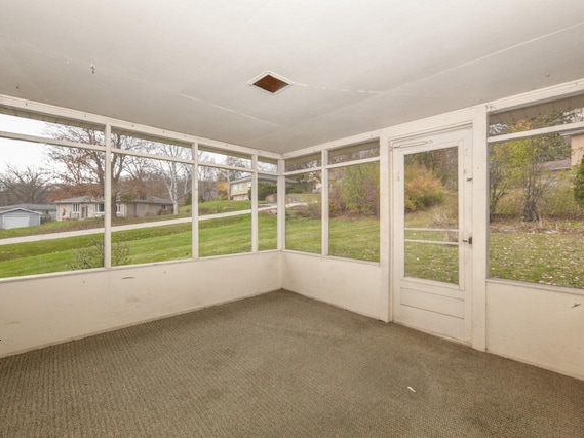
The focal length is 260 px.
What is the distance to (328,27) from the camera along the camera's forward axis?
1.65 metres

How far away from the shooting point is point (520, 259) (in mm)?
2591

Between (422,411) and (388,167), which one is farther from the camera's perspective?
(388,167)

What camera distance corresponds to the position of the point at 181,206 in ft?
14.9

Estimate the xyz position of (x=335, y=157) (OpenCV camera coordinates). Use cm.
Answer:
(73, -103, 438)

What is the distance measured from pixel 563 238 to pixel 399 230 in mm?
1561

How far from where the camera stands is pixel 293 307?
4.10 m

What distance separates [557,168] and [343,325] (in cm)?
282

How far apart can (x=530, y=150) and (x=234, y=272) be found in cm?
419

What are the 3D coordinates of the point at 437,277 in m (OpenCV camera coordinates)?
(1.80, 0.72, 3.16)

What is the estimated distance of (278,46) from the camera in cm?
185

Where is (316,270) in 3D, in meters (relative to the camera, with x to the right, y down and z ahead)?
(0.43, 0.88, 4.49)

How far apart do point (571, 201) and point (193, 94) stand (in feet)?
12.3

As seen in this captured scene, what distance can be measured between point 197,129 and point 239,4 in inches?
98.7

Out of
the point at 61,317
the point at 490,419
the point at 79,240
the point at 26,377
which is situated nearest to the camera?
the point at 490,419

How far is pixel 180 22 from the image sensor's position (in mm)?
1642

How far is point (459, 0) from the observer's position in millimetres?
1410

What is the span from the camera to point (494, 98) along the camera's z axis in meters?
2.60

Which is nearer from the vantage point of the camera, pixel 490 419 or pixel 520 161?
pixel 490 419

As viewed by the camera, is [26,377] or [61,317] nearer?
[26,377]

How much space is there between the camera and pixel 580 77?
2149 mm

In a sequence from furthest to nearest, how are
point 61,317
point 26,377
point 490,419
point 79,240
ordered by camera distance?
point 79,240 → point 61,317 → point 26,377 → point 490,419

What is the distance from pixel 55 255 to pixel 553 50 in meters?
5.47
